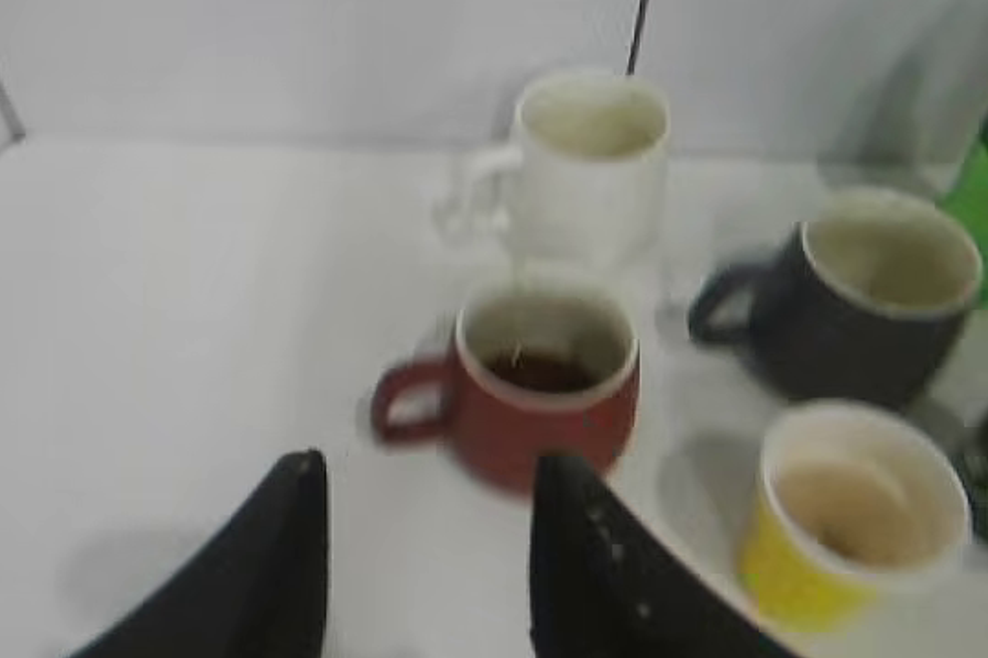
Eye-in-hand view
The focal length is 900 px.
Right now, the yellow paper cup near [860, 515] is 12.2 inches from the gripper tips.
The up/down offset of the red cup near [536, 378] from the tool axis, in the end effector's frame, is 4.9 inches down.
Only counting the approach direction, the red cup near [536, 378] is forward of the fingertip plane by 11.4 inches.
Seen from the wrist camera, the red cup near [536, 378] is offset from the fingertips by 2.3 inches right.
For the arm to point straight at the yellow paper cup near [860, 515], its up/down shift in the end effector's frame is 5.7 inches down.
